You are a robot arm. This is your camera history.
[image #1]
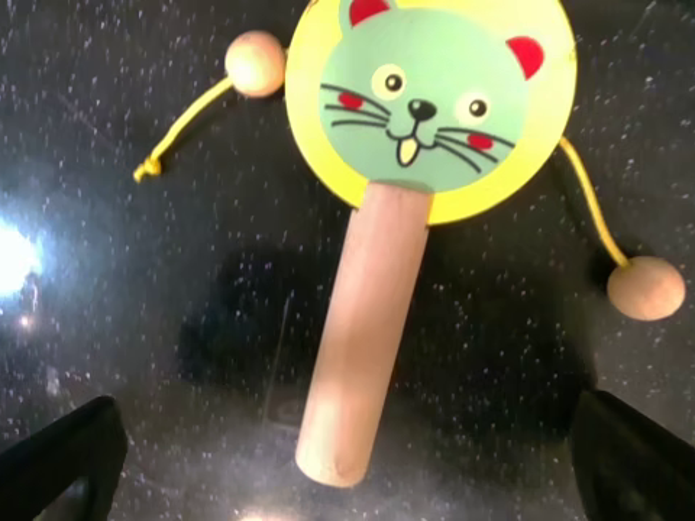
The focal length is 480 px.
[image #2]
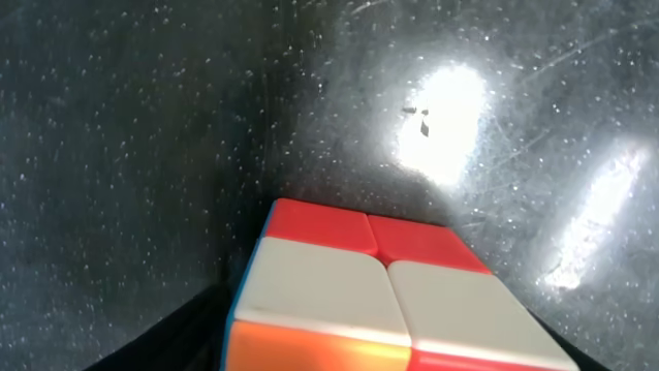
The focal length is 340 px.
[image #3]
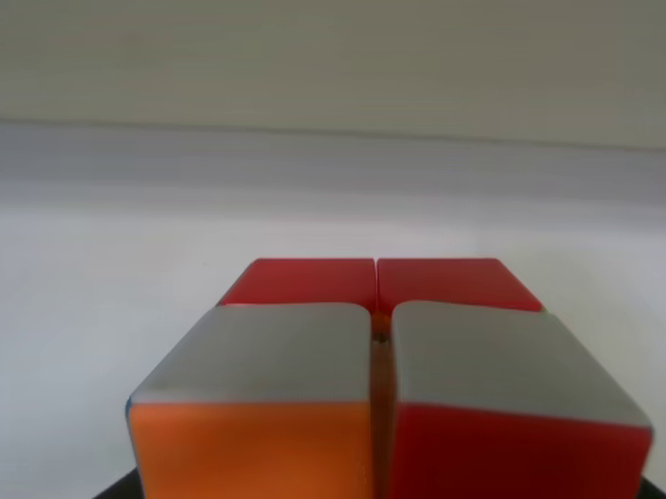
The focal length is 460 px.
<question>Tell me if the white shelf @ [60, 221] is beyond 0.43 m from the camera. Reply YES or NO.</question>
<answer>NO</answer>
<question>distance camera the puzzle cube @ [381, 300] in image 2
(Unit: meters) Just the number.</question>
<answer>0.060</answer>
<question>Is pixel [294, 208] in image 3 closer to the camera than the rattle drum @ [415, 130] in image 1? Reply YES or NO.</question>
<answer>NO</answer>
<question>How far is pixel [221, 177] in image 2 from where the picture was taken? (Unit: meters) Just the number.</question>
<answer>0.092</answer>
